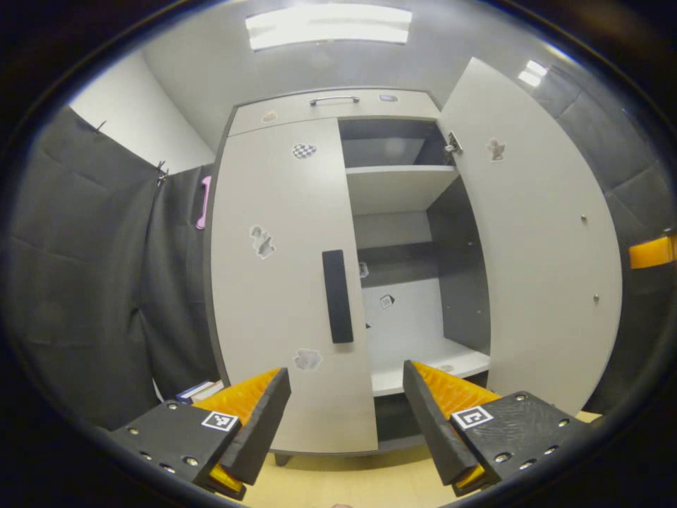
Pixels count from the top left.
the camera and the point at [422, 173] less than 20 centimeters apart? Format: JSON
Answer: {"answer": false}
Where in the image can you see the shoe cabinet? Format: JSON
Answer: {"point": [344, 106]}
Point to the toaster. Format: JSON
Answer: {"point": null}
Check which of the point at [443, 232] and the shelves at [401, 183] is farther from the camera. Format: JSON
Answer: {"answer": "point at [443, 232]"}
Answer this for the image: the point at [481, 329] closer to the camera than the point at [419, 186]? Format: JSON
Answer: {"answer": true}
